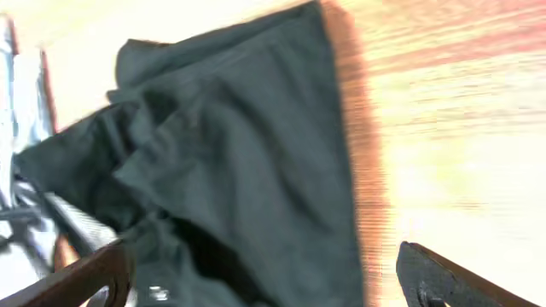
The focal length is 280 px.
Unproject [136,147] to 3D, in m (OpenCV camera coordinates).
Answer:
(-0.152, -0.005, 0.315)

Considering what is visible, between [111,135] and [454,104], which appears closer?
[454,104]

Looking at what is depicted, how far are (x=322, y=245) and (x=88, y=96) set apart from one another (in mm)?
330

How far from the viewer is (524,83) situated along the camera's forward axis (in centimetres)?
17.0

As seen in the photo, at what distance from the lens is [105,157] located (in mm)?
332

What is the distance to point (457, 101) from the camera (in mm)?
186

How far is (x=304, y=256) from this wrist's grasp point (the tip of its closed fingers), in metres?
0.16

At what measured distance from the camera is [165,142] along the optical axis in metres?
0.29

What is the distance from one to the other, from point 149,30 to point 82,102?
143 mm

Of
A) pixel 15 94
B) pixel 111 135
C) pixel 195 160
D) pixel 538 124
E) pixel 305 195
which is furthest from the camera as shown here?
pixel 15 94

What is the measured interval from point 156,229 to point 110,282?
0.836 ft

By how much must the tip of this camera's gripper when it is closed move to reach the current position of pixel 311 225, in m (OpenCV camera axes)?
(0.036, 0.028, 0.142)

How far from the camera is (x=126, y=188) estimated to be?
0.33 m

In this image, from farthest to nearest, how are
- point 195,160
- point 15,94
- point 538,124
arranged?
point 15,94
point 195,160
point 538,124

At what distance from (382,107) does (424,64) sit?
39 millimetres

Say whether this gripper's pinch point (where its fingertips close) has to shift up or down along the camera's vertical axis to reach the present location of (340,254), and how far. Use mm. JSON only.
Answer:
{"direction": "down", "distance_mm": 50}

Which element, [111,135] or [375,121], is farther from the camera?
[111,135]

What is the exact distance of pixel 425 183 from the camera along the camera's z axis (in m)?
0.20

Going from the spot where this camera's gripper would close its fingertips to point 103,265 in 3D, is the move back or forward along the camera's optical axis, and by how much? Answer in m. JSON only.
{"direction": "back", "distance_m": 0.018}

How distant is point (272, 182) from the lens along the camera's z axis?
0.25 metres

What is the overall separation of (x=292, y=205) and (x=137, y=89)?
0.699 feet

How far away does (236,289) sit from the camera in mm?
276

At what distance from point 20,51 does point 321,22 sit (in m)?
0.44

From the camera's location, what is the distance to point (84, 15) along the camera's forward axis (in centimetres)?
33.5

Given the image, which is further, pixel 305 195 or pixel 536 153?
pixel 305 195

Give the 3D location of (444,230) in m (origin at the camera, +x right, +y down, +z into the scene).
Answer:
(0.124, 0.056, 0.196)

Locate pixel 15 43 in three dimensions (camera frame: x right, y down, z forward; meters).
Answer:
(-0.372, -0.160, 0.401)
